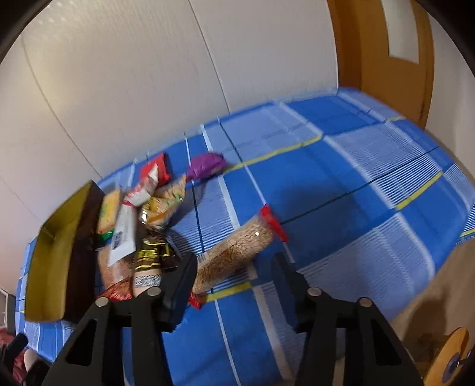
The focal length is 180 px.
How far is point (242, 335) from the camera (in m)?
0.12
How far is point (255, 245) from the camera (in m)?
0.15
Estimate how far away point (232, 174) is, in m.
0.24
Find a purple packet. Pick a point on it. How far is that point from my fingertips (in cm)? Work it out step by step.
Where the fingertips would meet: pixel (235, 257), depth ≈ 12.9 cm
Purple packet: pixel (205, 165), depth ≈ 22.8 cm
Forward = object depth - fingertip depth = 22.8 - 12.9 = 9.9 cm
Right of the fingertips ≈ -3.8 cm
Down from the fingertips ≈ -8.9 cm
Total distance = √(forward² + right² + down²) = √(9.9² + (-3.8)² + (-8.9)²) = 13.8 cm
